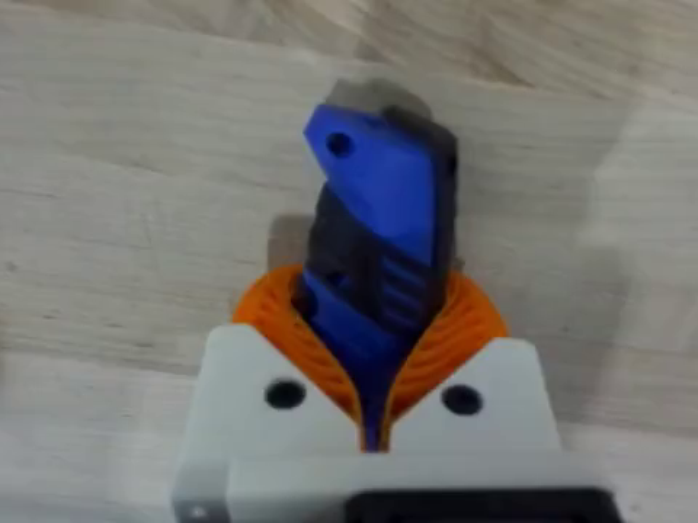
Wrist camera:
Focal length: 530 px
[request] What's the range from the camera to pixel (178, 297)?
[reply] around 208mm
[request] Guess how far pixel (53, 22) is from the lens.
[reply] around 161mm
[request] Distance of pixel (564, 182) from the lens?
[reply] around 184mm
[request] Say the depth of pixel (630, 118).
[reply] around 173mm
